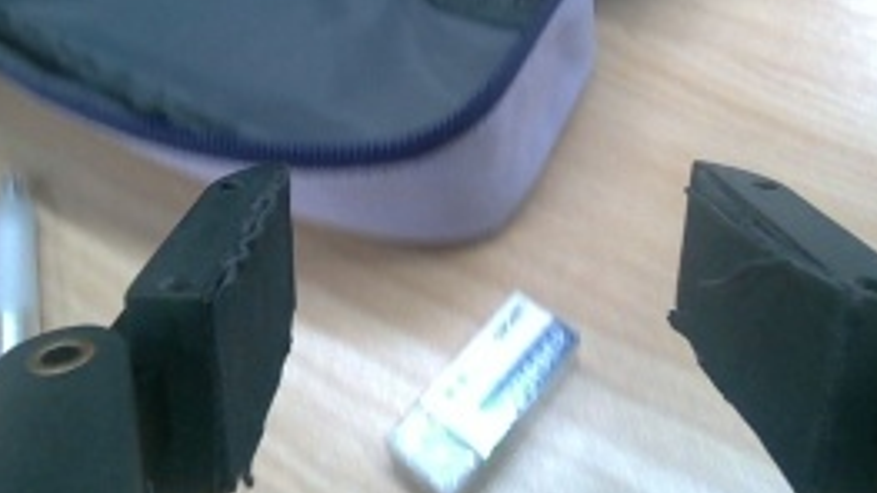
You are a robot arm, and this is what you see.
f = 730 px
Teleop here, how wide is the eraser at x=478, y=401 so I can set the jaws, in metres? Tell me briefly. Probably around 0.018 m.
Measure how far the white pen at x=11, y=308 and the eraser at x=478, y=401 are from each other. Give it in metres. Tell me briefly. About 0.116 m.
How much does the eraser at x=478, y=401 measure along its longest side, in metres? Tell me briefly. About 0.044 m, I think.
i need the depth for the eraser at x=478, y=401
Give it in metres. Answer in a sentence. Its depth is about 0.146 m.
